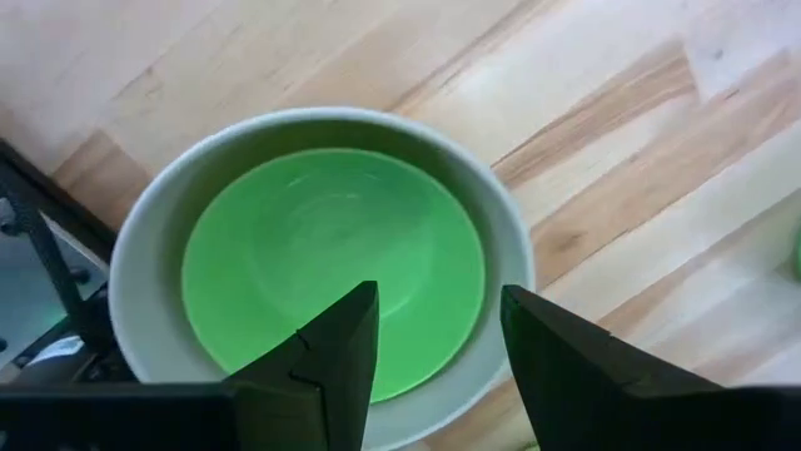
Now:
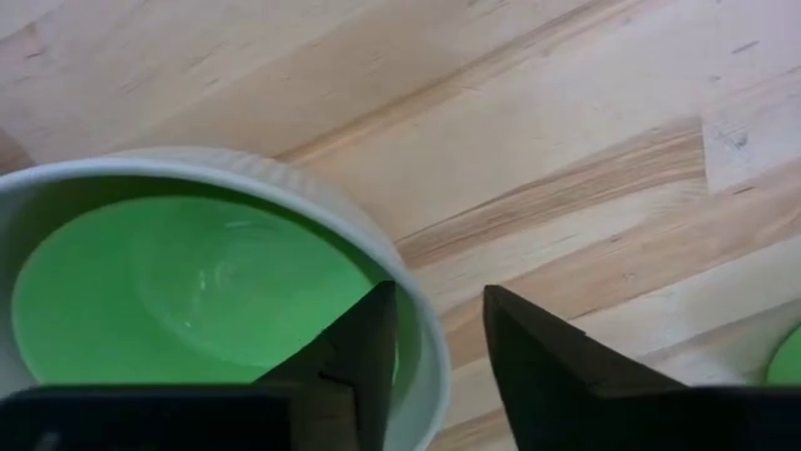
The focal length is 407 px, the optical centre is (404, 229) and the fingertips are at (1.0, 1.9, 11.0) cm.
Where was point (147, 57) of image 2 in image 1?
[234, 76]
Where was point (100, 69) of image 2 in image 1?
[201, 92]
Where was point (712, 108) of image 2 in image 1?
[687, 29]
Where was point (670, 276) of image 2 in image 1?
[687, 184]
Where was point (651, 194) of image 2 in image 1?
[654, 113]
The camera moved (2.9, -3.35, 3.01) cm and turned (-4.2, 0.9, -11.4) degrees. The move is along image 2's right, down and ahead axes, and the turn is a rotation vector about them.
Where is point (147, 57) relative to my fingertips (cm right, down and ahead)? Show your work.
Match in image 1: (234, 76)
Lens distortion: small
Corrected for the turn = (234, 76) rotated by (4.2, -0.9, 11.4) degrees = (259, 7)
Parallax in x = 259 - 147 = 112 px
Pixels from centre = 259 - 404 = -145 px
Depth = (focal length * move right - pixels from centre * move ahead) / parallax = (407 * 2.9 - (-145) * 3.01) / 112 = (1180.3 - (-436.45)) / 112 = 1616.75 / 112 = 14.4 cm
Right of the camera ~ -9.2 cm
Down from the camera ~ -6.2 cm
Offset = (right, down, depth) - fingertips = (-9.2, -6.2, 14.4) - (1.0, 1.9, 11.0) = (-10.2, -8.1, 3.4) cm
Between the fingers? no
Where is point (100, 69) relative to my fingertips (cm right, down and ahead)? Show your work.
Match in image 1: (201, 92)
Lens distortion: small
Corrected for the turn = (201, 92) rotated by (4.2, -0.9, 11.4) degrees = (222, 17)
Parallax in x = 222 - 100 = 122 px
Pixels from centre = 222 - 404 = -182 px
Depth = (focal length * move right - pixels from centre * move ahead) / parallax = (407 * 2.9 - (-182) * 3.01) / 122 = (1180.3 - (-547.82)) / 122 = 1728.12 / 122 = 14.2 cm
Right of the camera ~ -10.8 cm
Down from the camera ~ -5.7 cm
Offset = (right, down, depth) - fingertips = (-10.8, -5.7, 14.2) - (1.0, 1.9, 11.0) = (-11.8, -7.6, 3.2) cm
Between the fingers? no
